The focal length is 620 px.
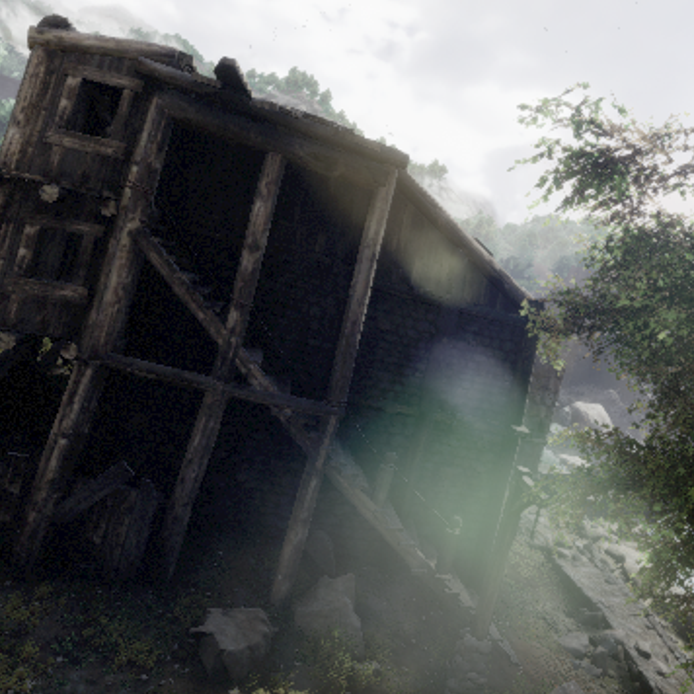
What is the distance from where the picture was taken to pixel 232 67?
37.4 feet

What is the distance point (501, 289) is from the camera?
1574cm

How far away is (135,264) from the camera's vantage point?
12.9 m

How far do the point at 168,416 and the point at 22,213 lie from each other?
524cm

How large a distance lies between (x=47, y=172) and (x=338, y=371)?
6.53m

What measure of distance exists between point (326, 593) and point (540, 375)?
16.2 meters

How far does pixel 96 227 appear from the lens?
12.7 meters

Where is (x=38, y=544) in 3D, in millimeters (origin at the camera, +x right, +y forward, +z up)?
(-5586, 12999, -3648)

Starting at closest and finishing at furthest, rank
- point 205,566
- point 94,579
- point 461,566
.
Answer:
point 94,579
point 205,566
point 461,566

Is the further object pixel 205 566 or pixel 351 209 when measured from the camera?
pixel 351 209

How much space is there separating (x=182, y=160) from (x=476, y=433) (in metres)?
9.67

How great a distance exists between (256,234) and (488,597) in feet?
28.5

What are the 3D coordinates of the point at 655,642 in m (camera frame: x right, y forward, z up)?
(8.80, 16.84, -8.40)

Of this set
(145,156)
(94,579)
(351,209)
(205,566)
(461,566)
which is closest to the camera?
(145,156)

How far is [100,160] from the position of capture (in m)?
12.6

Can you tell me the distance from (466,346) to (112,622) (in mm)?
9457

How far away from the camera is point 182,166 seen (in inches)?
577

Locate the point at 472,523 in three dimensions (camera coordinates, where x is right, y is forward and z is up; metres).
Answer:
(3.44, 16.57, -4.70)

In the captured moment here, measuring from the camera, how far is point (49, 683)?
35.9ft

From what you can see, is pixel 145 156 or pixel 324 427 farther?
pixel 324 427

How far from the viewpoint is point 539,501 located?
10.4 meters

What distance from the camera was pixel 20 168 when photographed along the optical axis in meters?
12.4

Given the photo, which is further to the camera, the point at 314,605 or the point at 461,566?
the point at 461,566
